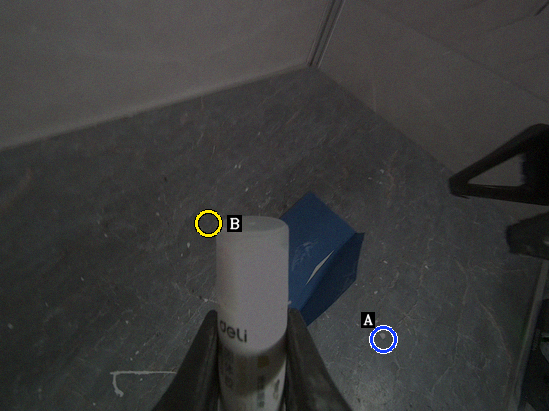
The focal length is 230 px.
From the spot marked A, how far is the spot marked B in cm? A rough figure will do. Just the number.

30

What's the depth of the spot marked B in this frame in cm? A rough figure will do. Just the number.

36

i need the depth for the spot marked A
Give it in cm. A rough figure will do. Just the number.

35

